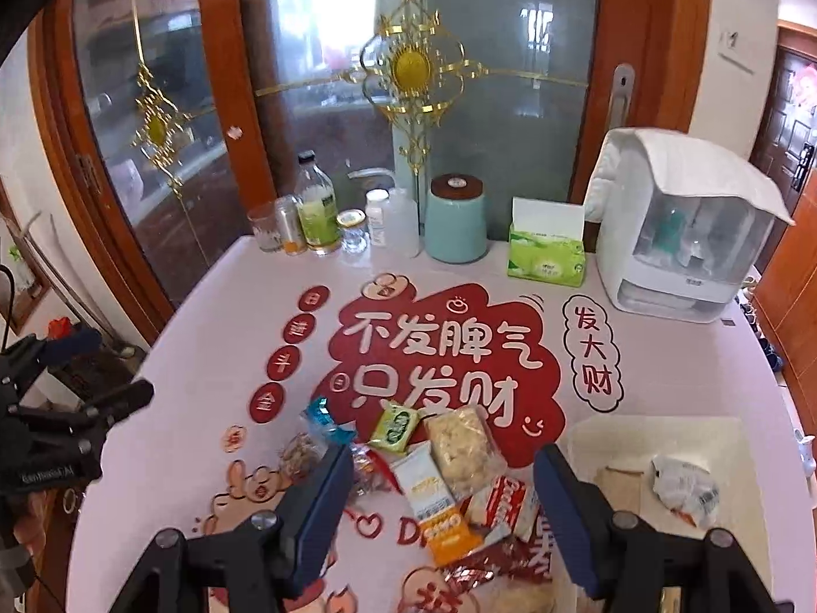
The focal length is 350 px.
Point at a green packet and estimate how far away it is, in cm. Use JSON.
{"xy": [393, 427], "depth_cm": 39.3}
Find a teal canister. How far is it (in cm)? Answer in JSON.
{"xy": [457, 222], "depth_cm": 54.0}
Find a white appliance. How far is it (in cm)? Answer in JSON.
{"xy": [685, 225], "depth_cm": 39.9}
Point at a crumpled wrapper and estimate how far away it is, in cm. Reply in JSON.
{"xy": [685, 485], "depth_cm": 29.1}
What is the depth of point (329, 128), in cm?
52.8
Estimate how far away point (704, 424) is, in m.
0.317
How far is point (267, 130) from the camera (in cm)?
52.6
